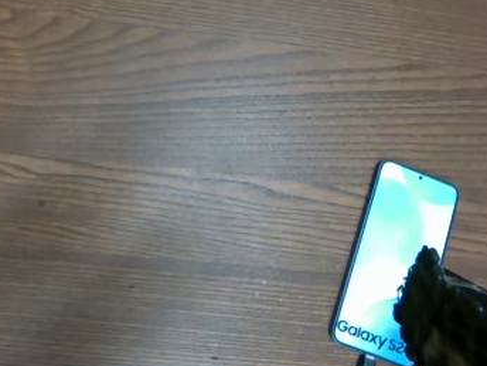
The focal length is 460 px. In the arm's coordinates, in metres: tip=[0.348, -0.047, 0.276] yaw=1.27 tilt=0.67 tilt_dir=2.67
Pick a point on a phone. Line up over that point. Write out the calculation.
Phone: pixel (409, 212)
Spot straight below the gripper: (141, 232)
Gap right in the picture: about 0.229 m
Gap up in the picture: about 0.018 m
Picture right, in the arm's axes = (cos(yaw), sin(yaw)) = (cos(1.27), sin(1.27)) = (0.296, 0.955)
Picture up, in the arm's axes = (-sin(yaw), cos(yaw)) = (-0.955, 0.296)
Move = gap right * picture right + gap up * picture up = 0.229 * (0.296, 0.955) + 0.018 * (-0.955, 0.296) = (0.051, 0.224) m
Goal = tip + move = (0.348, -0.047) + (0.051, 0.224) = (0.399, 0.177) m
Distance to move = sqrt(0.051^2 + 0.224^2) = 0.230 m
Lined up to begin with (within 0.02 m)? 0.230 >= 0.02, so no
